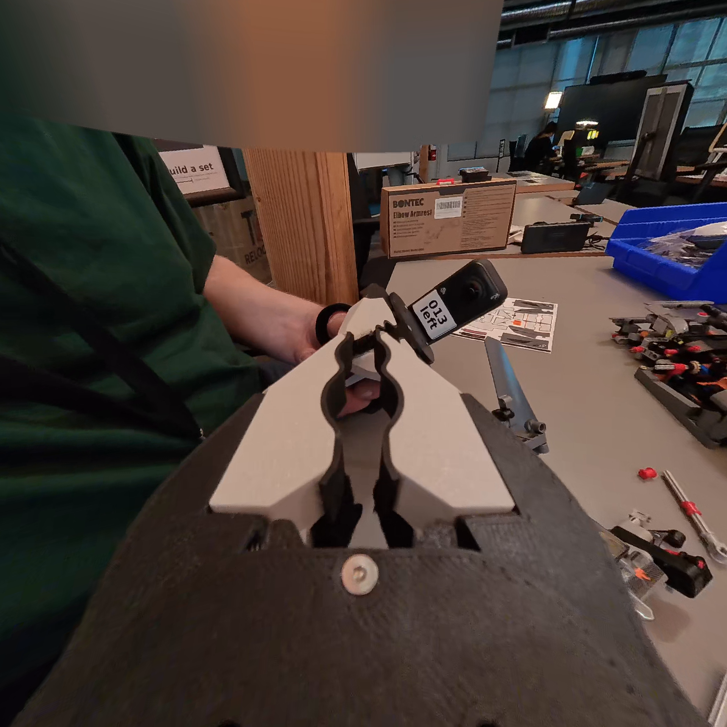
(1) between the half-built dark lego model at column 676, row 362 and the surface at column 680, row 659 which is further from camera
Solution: The farther one is the half-built dark lego model at column 676, row 362.
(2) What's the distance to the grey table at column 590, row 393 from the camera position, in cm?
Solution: It's about 31.2 cm away.
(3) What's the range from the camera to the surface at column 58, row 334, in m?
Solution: Roughly 0.184 m.
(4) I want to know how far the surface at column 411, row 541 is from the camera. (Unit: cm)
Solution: Looks like 20.6 cm.
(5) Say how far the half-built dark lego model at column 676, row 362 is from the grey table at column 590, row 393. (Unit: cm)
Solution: That's roughly 9.2 cm.
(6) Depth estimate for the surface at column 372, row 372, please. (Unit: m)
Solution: The surface at column 372, row 372 sits about 0.170 m away.
